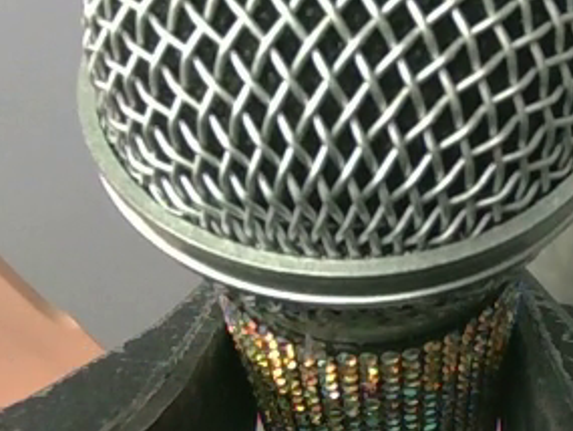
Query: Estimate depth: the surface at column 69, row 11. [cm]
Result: I'd estimate 73.2 cm.
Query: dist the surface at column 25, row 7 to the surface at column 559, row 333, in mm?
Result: Looks like 668 mm.
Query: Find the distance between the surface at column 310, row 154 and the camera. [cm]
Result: I'd estimate 7.0 cm.
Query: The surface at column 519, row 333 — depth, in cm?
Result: It's 11.0 cm away.
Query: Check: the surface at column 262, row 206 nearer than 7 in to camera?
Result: yes
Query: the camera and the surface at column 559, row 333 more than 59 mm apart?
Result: yes
